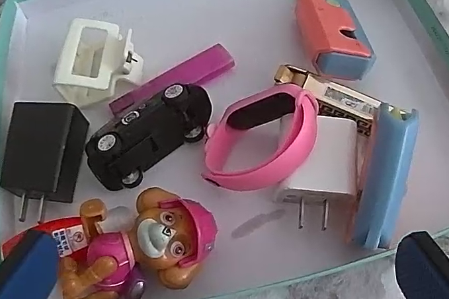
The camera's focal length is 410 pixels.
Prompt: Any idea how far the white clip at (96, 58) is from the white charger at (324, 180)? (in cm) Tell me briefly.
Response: Somewhere around 15.0 centimetres.

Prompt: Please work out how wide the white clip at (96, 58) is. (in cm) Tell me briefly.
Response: That'd be about 5.2 centimetres.

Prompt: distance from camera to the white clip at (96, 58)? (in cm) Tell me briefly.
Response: Depth: 23.8 centimetres.

